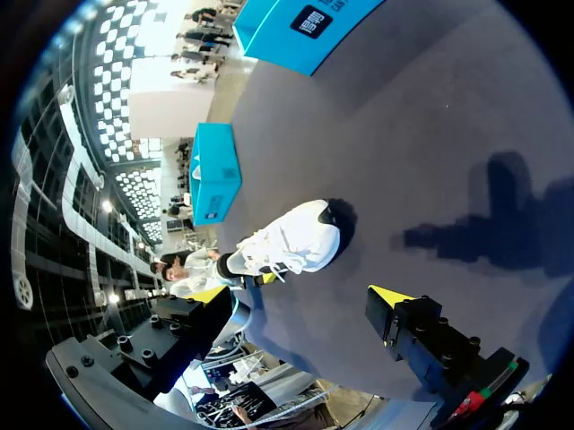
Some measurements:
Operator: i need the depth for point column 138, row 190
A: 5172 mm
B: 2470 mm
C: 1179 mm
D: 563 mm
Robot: A
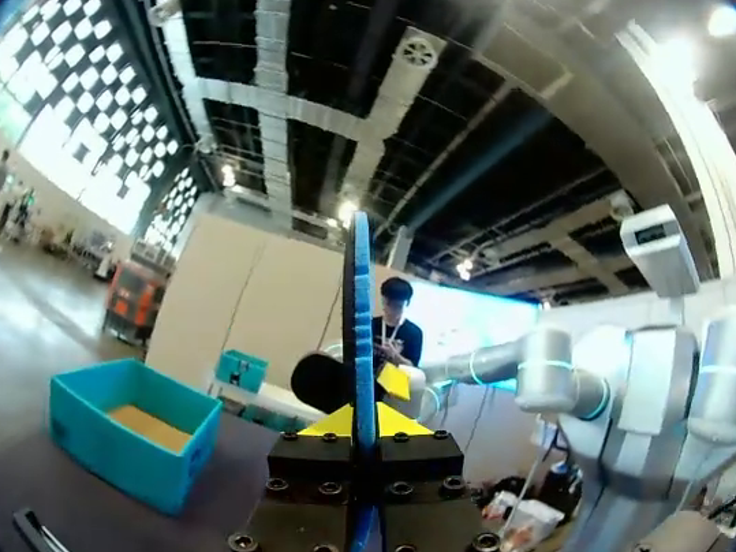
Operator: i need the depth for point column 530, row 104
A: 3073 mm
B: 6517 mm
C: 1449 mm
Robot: A
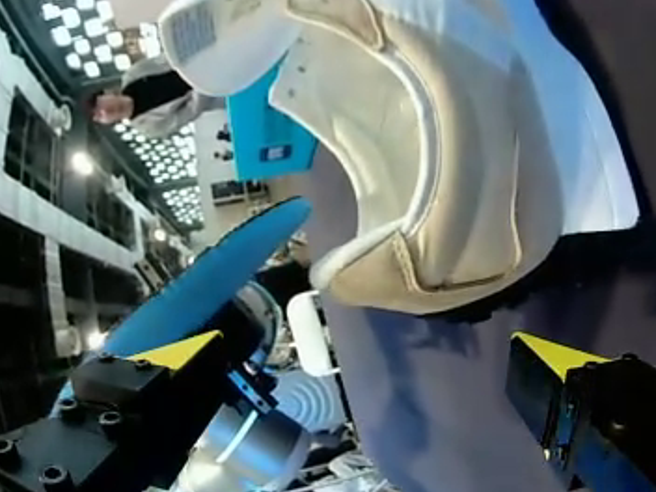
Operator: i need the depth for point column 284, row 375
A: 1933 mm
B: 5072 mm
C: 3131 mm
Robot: C
